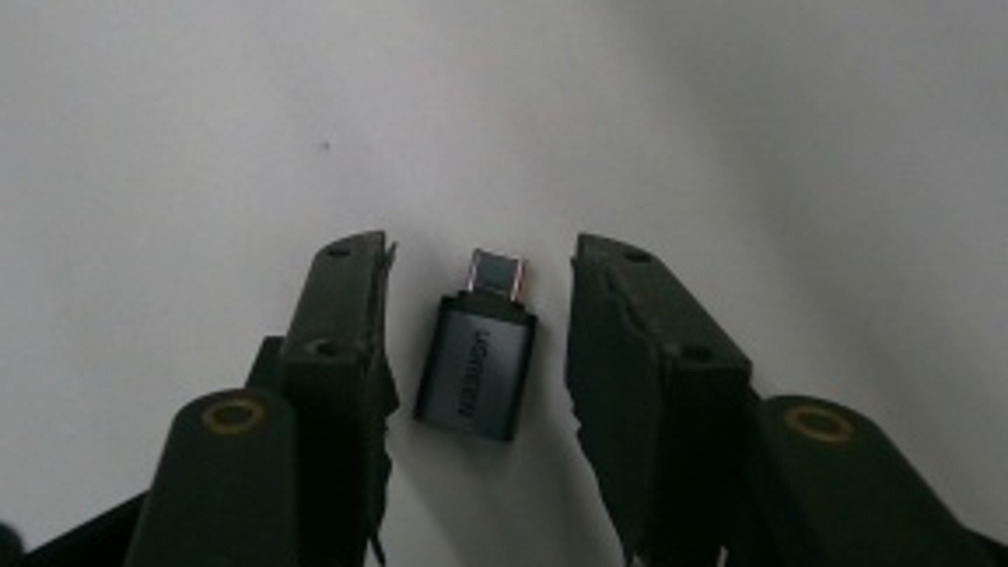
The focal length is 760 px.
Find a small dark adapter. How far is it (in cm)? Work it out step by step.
Pixel: (470, 390)
Edge pixels: (462, 432), (499, 257)
Size in pixels = sqrt((499 - 462)^2 + (432 - 257)^2) = 179 px
Physical size ≈ 2.5 cm
Distance = focal length * physical size / size in pixels = 760 * 2.5 / 179 = 10.6 cm
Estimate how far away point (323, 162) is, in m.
0.125
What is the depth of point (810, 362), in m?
0.111
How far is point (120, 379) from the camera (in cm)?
11.8
